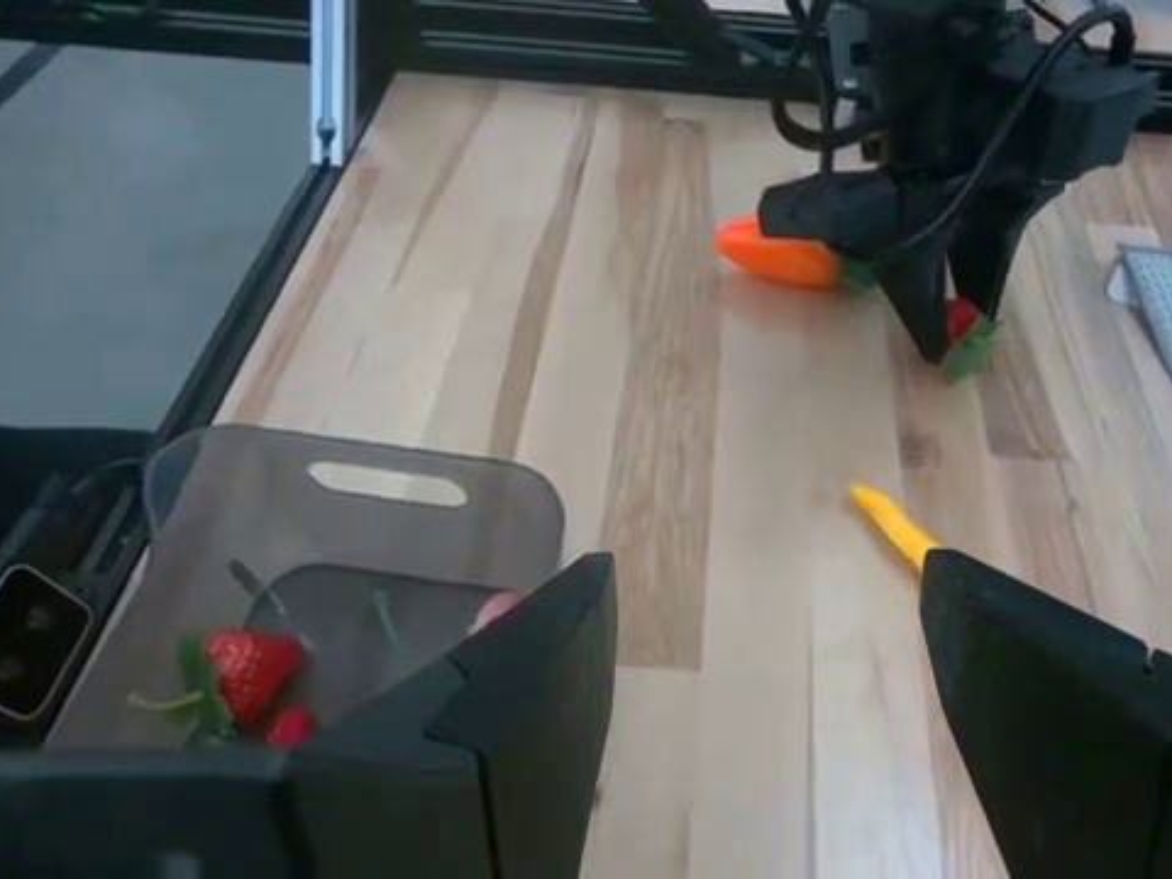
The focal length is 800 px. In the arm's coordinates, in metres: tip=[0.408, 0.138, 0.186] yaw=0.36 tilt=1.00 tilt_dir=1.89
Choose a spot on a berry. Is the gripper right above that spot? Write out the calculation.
Berry: at (963, 330)
Where the gripper would land: (685, 846)
Gap right in the picture: about 0.130 m
Gap up in the picture: about 0.224 m
Picture right, in the arm's axes = (cos(yaw), sin(yaw)) = (cos(0.36), sin(0.36)) = (0.936, 0.352)
Picture up, in the arm's axes = (-sin(yaw), cos(yaw)) = (-0.352, 0.936)
Move = gap right * picture right + gap up * picture up = 0.130 * (0.936, 0.352) + 0.224 * (-0.352, 0.936) = (0.043, 0.255) m
New position = tip + move = (0.408, 0.138) + (0.043, 0.255) = (0.451, 0.393) m
Length of the move = sqrt(0.043^2 + 0.255^2) = 0.259 m
Lined up (within 0.02 m)? 0.259 >= 0.02, so no
